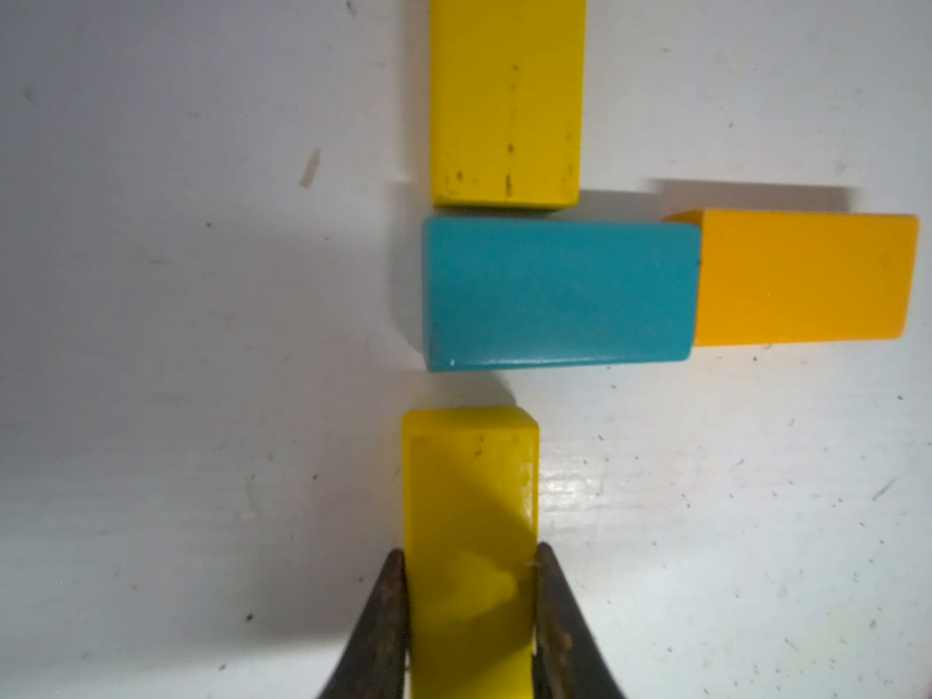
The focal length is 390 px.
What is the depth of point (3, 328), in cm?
7.6
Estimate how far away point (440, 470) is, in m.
0.081
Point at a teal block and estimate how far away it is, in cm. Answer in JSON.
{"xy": [542, 292], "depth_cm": 7.9}
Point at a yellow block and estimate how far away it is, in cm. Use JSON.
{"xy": [472, 452], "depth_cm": 8.1}
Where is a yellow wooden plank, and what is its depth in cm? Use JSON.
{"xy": [802, 278], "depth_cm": 9.0}
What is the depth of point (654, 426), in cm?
10.4
